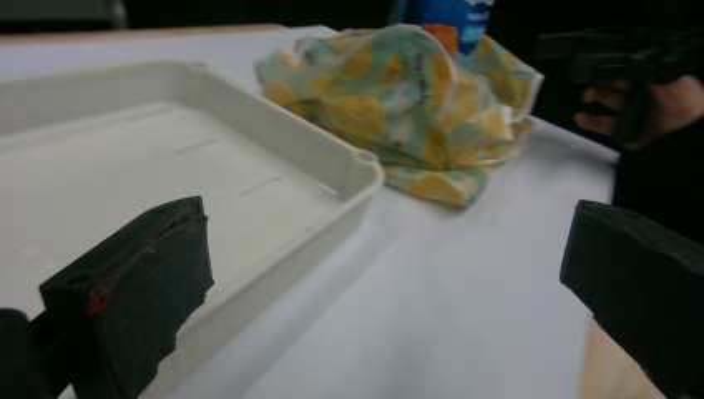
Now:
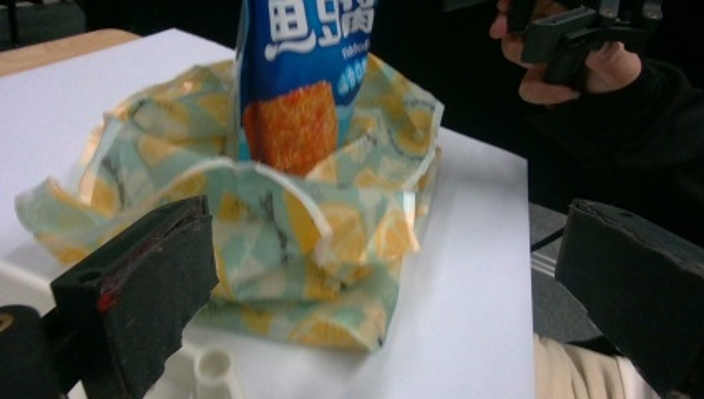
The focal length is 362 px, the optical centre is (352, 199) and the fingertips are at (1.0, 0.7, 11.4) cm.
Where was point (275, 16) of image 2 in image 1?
out of view
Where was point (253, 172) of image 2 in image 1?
[415, 33]
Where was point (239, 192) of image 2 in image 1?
[402, 49]
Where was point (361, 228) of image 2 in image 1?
[473, 99]
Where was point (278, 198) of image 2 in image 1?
[427, 55]
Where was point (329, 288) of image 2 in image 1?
[439, 157]
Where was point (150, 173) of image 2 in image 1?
[335, 53]
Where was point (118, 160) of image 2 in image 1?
[315, 51]
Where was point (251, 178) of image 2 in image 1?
[412, 38]
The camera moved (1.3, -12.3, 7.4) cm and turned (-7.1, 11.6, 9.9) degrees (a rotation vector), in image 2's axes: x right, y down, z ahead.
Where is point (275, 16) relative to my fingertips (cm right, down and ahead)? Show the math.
In image 1: out of view, so can't triangulate
Depth ≈ 18.4 cm
Right of the camera = (x - centre x) · depth / focal length = (275 - 352) · 18.4 / 362 = -3.9 cm
Down from the camera = (y - centre y) · depth / focal length = (16 - 199) · 18.4 / 362 = -9.3 cm
Offset = (right, down, depth) - fingertips = (-3.9, -9.3, 18.4) - (1.0, 0.7, 11.4) = (-4.9, -10.0, 7.0) cm
Between the fingers? no
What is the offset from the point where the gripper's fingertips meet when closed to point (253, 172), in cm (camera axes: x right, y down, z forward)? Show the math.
In image 1: (415, 33)
Lens distortion: small
With the camera's turn undone = (415, 33) rotated by (7.1, -11.6, -9.9) degrees = (308, -26)
Shift in y = -26 - 172 = -198 px
Pixels from centre = -26 - 199 = -225 px
Depth = (focal length · move down - pixels from centre · move ahead) / shift = (362 · (-12.3) - (-225) · 7.4) / (-198) = (-4452.6 - (-1665)) / (-198) = -2787.6 / (-198) = 14.1 cm
Right of the camera = (x - centre x) · depth / focal length = (253 - 352) · 14.1 / 362 = -3.9 cm
Down from the camera = (y - centre y) · depth / focal length = (172 - 199) · 14.1 / 362 = -1.1 cm
Offset = (right, down, depth) - fingertips = (-3.9, -1.1, 14.1) - (1.0, 0.7, 11.4) = (-4.9, -1.8, 2.7) cm
Between the fingers? no
